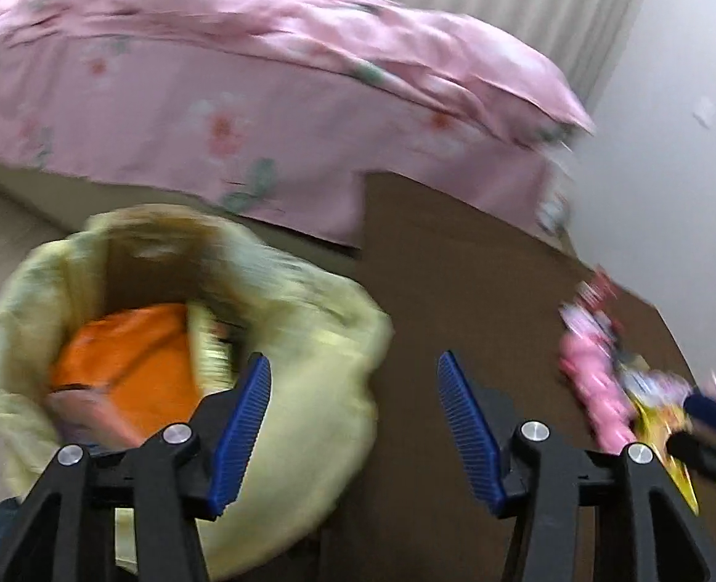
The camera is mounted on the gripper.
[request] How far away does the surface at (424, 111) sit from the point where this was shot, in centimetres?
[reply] Approximately 44.5 cm.
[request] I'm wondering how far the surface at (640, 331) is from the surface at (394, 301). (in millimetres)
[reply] Approximately 398 mm.
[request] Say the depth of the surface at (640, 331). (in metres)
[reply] Approximately 0.413 m.
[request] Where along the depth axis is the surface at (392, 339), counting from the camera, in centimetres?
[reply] Approximately 23.4 cm.
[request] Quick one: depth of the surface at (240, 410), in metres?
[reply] Approximately 0.088 m.
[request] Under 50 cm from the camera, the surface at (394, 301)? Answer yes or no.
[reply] Yes.
